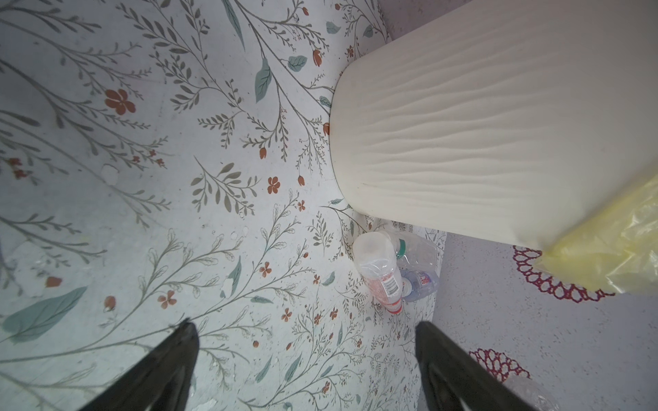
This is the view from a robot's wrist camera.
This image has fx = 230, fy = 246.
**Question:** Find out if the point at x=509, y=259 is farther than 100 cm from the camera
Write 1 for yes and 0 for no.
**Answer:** 0

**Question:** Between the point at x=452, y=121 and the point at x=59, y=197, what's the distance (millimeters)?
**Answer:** about 270 mm

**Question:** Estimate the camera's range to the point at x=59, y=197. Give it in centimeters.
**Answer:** about 12.7 cm

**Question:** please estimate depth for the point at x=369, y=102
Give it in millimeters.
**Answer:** about 247 mm

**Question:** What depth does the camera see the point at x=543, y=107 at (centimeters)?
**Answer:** about 15.0 cm

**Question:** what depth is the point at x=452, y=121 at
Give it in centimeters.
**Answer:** about 18.9 cm

